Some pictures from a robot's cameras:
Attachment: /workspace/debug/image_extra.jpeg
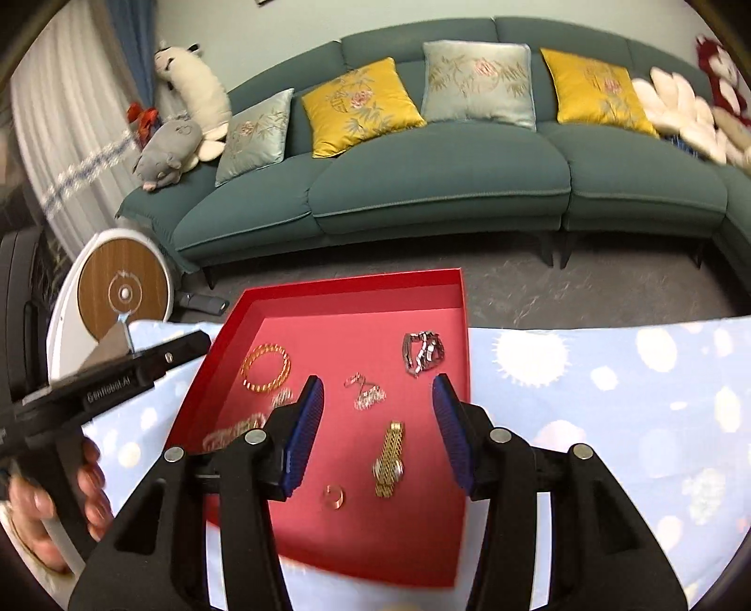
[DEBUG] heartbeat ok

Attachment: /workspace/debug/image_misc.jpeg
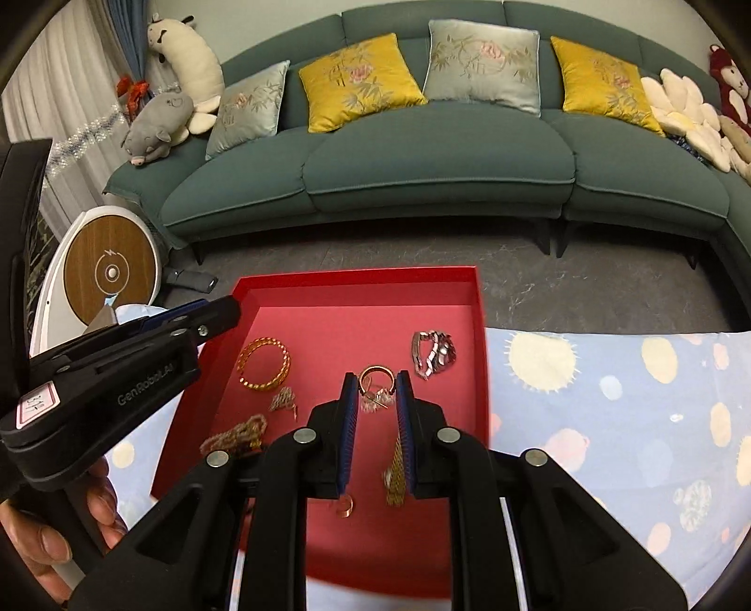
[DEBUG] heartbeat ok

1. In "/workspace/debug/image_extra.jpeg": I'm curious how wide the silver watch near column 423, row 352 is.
I'd say 36mm.
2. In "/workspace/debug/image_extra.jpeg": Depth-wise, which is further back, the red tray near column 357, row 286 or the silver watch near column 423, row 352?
I think the red tray.
